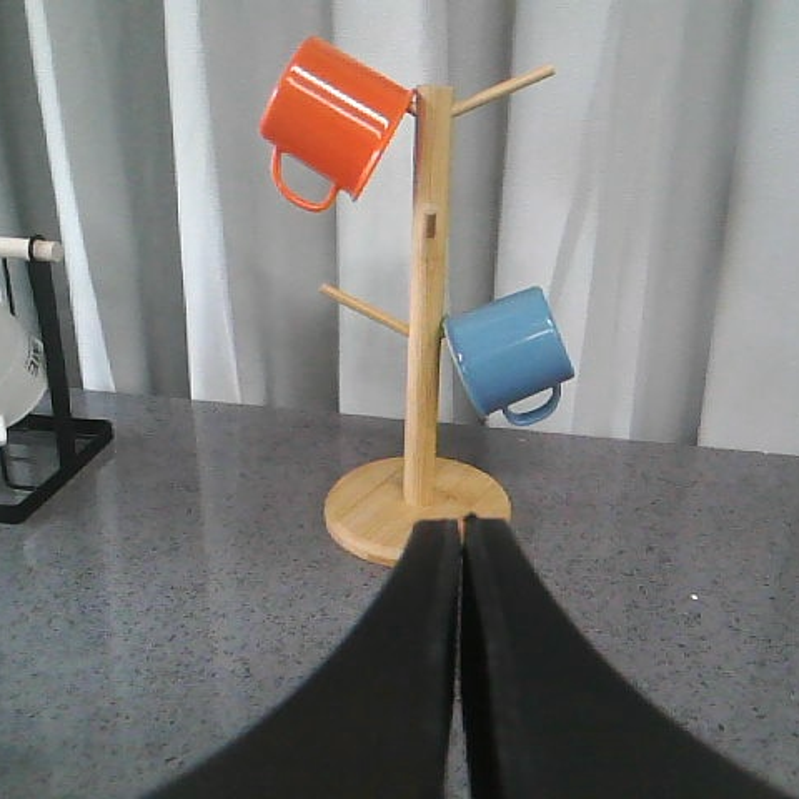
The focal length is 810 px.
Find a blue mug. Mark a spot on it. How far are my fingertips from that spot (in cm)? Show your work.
Where the fingertips would meet: pixel (473, 603), depth ≈ 11.7 cm
Blue mug: pixel (505, 345), depth ≈ 50.4 cm
Forward = object depth - fingertip depth = 50.4 - 11.7 = 38.7 cm
Right of the fingertips ≈ 2.2 cm
Down from the fingertips ≈ -5.5 cm
Distance = √(forward² + right² + down²) = √(38.7² + 2.2² + (-5.5)²) = 39.2 cm
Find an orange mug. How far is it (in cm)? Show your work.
Pixel: (335, 112)
Edges: (270, 100), (379, 161)
Size in pixels = √((379 - 270)² + (161 - 100)²) = 125 px
Real size ≈ 6.9 cm
Distance from the camera = focal length · real size / size in pixels = 810 · 6.9 / 125 = 44.7 cm
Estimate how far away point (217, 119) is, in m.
0.639
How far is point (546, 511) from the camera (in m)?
0.591
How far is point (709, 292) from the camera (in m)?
0.658
